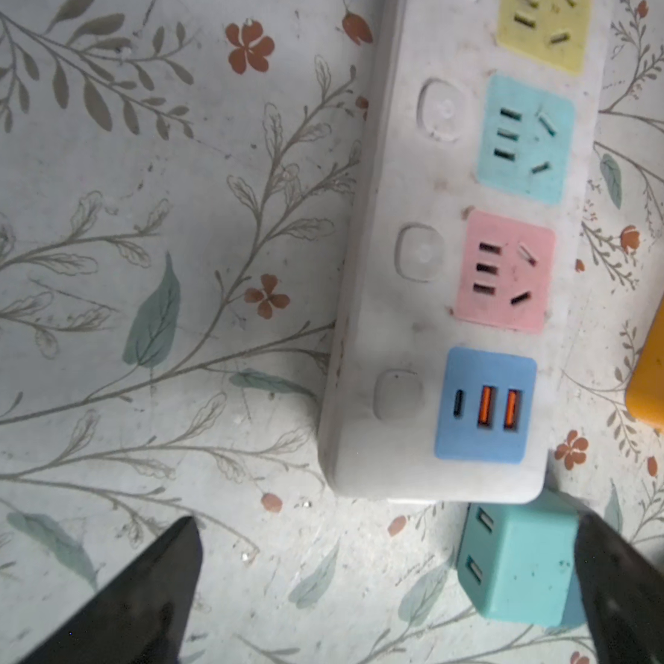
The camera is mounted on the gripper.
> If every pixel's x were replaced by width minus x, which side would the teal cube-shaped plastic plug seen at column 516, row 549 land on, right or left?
left
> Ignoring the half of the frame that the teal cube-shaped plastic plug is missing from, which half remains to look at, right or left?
right
